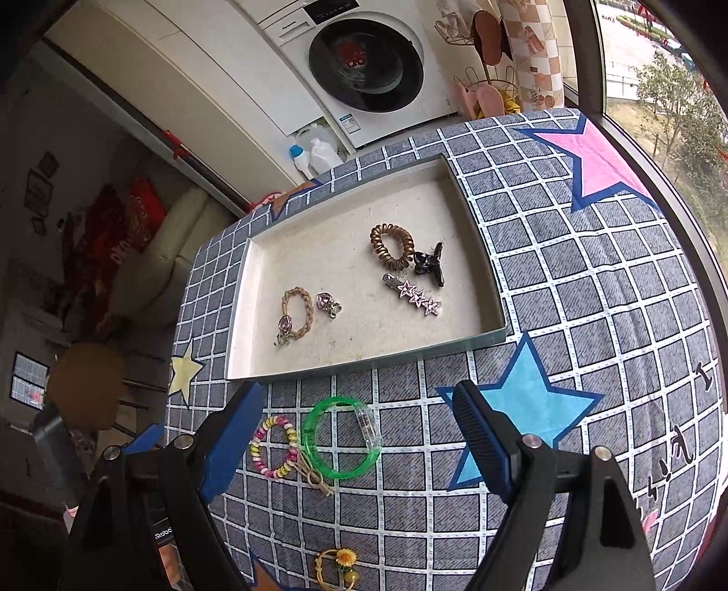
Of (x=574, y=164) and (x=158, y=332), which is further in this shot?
(x=158, y=332)

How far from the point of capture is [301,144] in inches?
48.61

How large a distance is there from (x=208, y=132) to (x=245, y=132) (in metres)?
0.154

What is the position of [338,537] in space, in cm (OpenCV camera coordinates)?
(-1.6, 21.1, 19.7)

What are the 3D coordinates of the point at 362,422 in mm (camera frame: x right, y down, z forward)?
(6, 93, 220)

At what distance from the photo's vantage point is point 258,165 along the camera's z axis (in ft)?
3.415

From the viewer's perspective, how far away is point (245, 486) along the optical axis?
265mm

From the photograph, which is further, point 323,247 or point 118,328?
point 118,328

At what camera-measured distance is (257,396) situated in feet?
0.340

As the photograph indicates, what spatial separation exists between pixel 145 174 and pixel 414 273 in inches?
68.37

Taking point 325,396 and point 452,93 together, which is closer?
point 325,396

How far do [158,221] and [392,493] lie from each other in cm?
171.2

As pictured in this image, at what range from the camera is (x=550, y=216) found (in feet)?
0.704

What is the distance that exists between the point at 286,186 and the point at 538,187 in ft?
3.861

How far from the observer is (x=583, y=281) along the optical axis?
0.595 feet

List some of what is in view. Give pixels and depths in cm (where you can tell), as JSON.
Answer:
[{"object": "small silver heart clip", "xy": [329, 306], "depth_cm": 29.0}, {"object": "yellow sunflower hair tie", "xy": [341, 565]}, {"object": "heart charm", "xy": [285, 323], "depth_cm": 30.4}, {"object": "brown spiral hair coil", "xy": [392, 246], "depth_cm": 28.8}]

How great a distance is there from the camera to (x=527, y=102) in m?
0.638

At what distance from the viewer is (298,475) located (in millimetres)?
242
